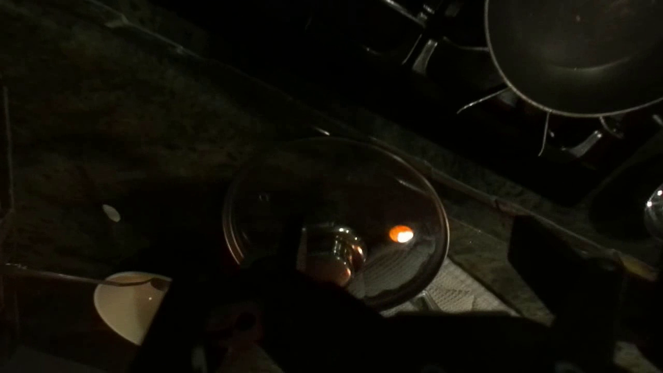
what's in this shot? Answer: A very dark view of a kitchen counter beside a gas stove, with a round glass piece, a pale bowl and a pan, and dark gripper parts along the bottom.
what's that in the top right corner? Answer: It's a dark round pan on the stove.
How distant is point (411,49) from the lid at (362,181)? Answer: around 165 mm
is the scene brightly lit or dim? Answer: It's very dim, with most of the scene in shadow.
